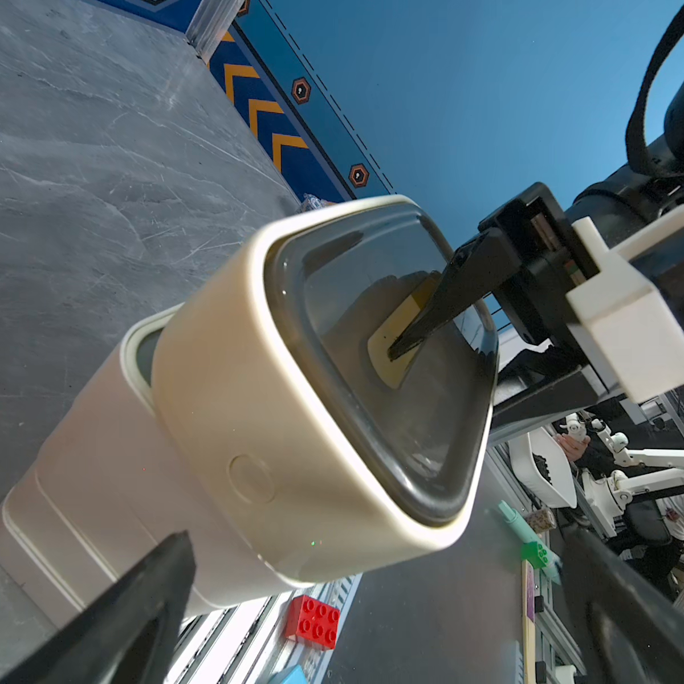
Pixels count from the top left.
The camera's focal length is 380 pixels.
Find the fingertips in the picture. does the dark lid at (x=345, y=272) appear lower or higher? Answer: higher
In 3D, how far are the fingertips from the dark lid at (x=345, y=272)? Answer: approx 9.1 centimeters
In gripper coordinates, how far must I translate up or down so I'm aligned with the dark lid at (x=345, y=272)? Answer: up by 4.2 centimeters
